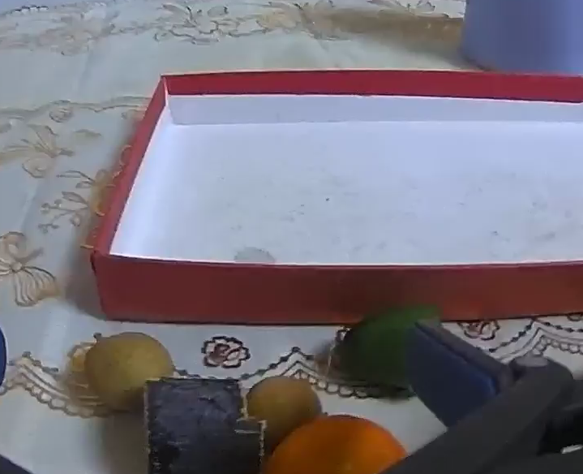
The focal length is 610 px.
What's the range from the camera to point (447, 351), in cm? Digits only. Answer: 12.3
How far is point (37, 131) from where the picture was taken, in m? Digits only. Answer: 0.374
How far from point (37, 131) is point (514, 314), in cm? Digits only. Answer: 31.1
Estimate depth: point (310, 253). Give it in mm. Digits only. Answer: 278
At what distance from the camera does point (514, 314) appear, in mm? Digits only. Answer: 242
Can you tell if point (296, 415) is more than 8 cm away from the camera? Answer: Yes
